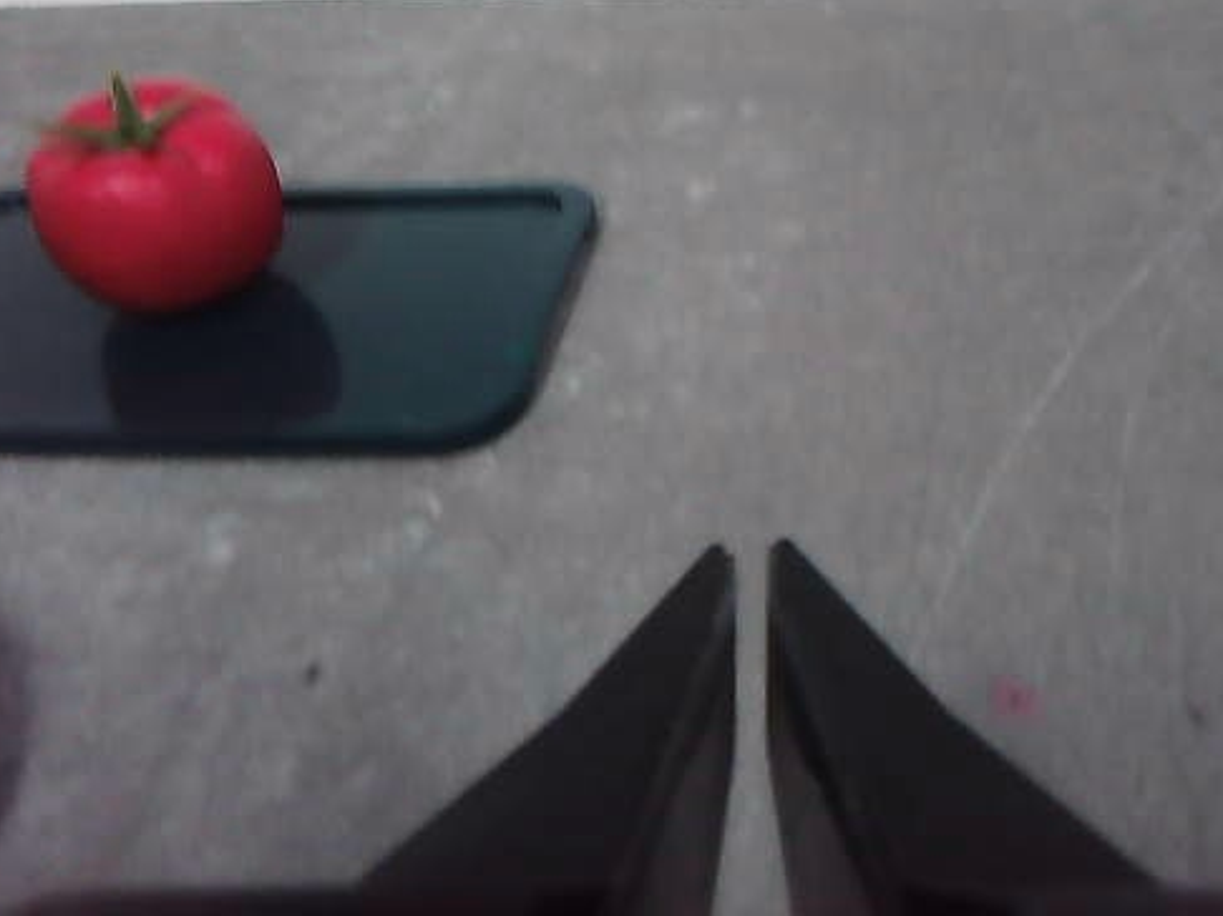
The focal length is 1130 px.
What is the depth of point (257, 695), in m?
0.258
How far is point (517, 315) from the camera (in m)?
0.379
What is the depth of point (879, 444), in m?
0.322
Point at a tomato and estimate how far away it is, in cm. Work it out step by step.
Location: (152, 184)
Edge pixels: (80, 98), (225, 291)
Size in pixels = sqrt((225 - 80)^2 + (291 - 98)^2) = 241 px
True size ≈ 8.0 cm
Distance = focal length * true size / size in pixels = 1130 * 8.0 / 241 = 37.5 cm
